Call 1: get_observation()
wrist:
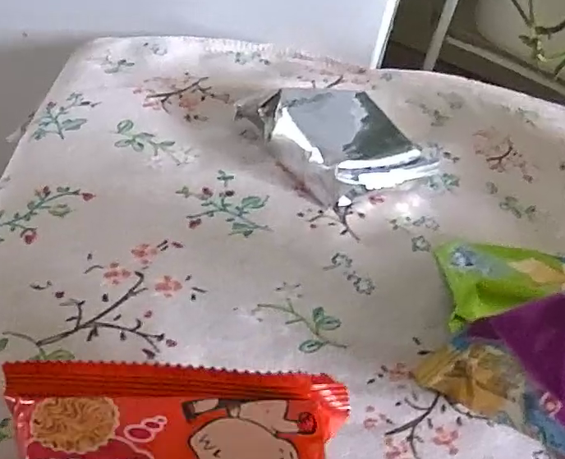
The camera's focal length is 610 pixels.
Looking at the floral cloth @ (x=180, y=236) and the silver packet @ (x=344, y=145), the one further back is the silver packet.
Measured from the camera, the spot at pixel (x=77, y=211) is 245 mm away.
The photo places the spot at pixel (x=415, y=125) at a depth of 365 mm.
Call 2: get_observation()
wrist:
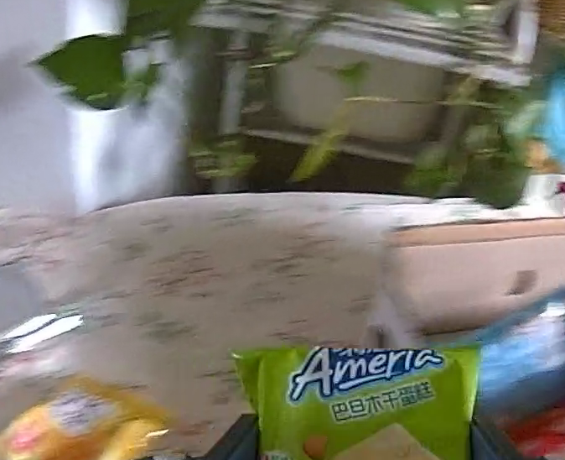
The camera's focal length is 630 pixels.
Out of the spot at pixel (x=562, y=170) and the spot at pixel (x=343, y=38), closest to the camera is the spot at pixel (x=343, y=38).
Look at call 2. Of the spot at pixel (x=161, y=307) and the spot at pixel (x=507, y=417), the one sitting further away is the spot at pixel (x=161, y=307).
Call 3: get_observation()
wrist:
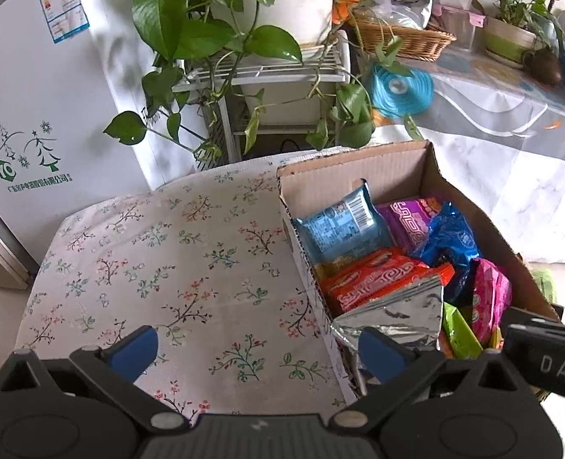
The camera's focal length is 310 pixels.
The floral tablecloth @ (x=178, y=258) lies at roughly 359 mm from the camera.
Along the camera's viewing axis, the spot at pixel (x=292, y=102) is 639 mm out.
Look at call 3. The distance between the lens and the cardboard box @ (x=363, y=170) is 339 mm.
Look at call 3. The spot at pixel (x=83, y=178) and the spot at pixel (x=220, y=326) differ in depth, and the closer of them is the spot at pixel (x=220, y=326).
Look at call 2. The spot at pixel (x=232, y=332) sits 382 mm from the camera.
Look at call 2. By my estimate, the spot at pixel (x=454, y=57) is 398 mm from the camera.
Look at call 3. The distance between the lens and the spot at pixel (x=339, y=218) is 280 mm.
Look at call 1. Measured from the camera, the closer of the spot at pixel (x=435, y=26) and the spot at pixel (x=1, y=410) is the spot at pixel (x=1, y=410).
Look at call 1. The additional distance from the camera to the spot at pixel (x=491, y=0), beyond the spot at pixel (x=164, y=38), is 238 mm.
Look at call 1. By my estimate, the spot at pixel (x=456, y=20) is 633 mm from the camera.
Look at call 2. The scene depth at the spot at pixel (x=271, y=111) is 734 mm.
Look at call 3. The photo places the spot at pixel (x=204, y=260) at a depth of 354 mm.
